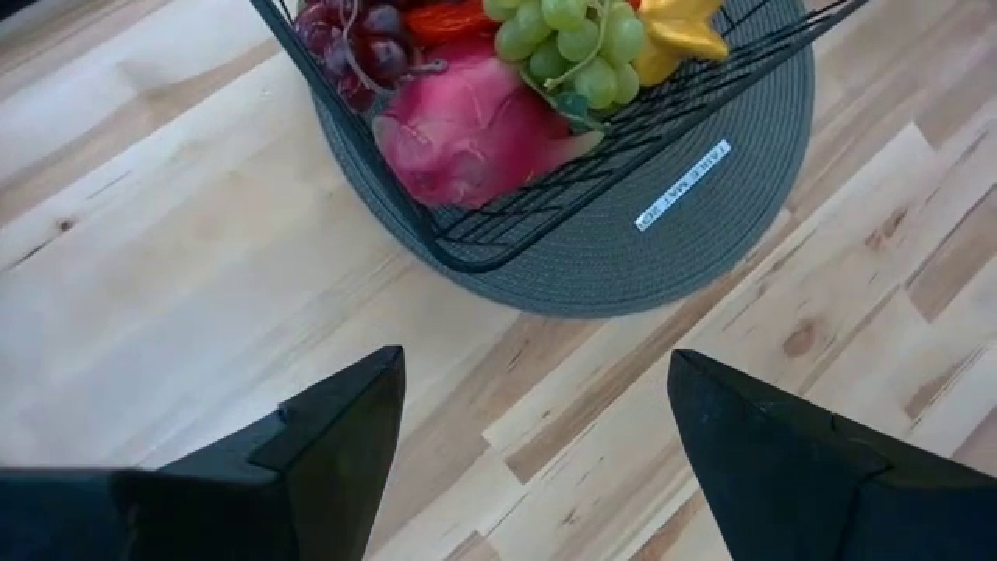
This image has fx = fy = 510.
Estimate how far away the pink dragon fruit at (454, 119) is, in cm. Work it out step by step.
True size ≈ 7.9 cm
Endpoints: (411, 80), (524, 184)
Apparent size = √((524 - 411)² + (184 - 80)²) = 154 px
Distance from the camera = focal length · true size / apparent size = 510 · 7.9 / 154 = 26.2 cm
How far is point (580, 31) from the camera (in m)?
0.206
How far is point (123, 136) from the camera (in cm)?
29.5
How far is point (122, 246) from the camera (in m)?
0.292
